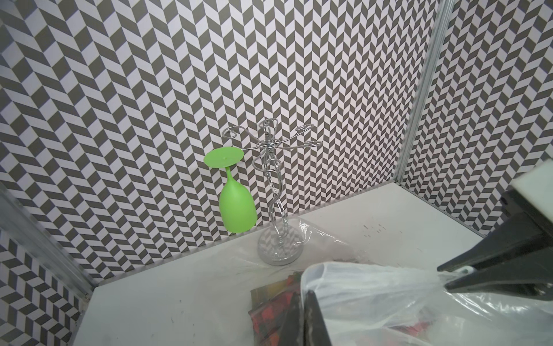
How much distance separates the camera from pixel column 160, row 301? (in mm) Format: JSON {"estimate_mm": 492}
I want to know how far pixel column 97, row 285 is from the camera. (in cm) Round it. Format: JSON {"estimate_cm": 54}
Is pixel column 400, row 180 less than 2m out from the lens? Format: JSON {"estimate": true}
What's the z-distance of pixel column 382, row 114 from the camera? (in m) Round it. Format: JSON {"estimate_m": 0.71}
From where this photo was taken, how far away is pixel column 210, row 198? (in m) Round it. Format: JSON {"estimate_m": 0.57}
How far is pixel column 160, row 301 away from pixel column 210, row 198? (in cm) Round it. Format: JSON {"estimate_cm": 27}
